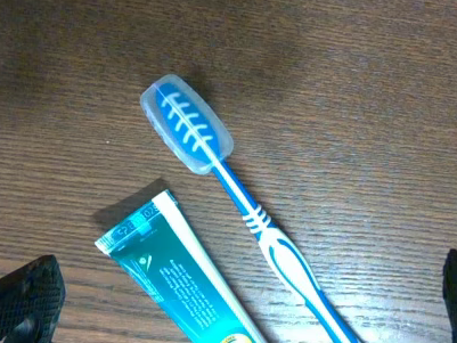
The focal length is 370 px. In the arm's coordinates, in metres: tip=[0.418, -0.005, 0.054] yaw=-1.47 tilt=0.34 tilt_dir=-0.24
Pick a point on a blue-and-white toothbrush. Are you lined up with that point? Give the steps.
Blue-and-white toothbrush: at (186, 121)
Spot straight below the gripper: (223, 208)
Error right in the image ≈ -0.013 m
Error up in the image ≈ 0.038 m
Image right, in the arm's axes = (cos(yaw), sin(yaw)) = (cos(-1.47), sin(-1.47)) = (0.101, -0.995)
Image up, in the arm's axes = (-sin(yaw), cos(yaw)) = (0.995, 0.101)
Move = error right × image right + error up × image up = -0.013 × (0.101, -0.995) + 0.038 × (0.995, 0.101) = (0.036, 0.017) m
Target = tip + move = (0.418, -0.005) + (0.036, 0.017) = (0.454, 0.012) m
Distance to move = √(0.036² + 0.017²) = 0.040 m
Lined up (within 0.02 m)? 0.040 ≥ 0.02, so no
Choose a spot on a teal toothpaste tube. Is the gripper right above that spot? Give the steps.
Teal toothpaste tube: at (153, 245)
Spot straight below the gripper: (223, 208)
Error right in the image ≈ -0.027 m
Error up in the image ≈ -0.012 m
Image right, in the arm's axes = (cos(yaw), sin(yaw)) = (cos(-1.47), sin(-1.47)) = (0.101, -0.995)
Image up, in the arm's axes = (-sin(yaw), cos(yaw)) = (0.995, 0.101)
Move = error right × image right + error up × image up = -0.027 × (0.101, -0.995) + (-0.012) × (0.995, 0.101) = (-0.015, 0.026) m
Target = tip + move = (0.418, -0.005) + (-0.015, 0.026) = (0.403, 0.021) m
Distance to move = √((-0.015)² + 0.026²) = 0.030 m
Lined up (within 0.02 m)? 0.030 ≥ 0.02, so no
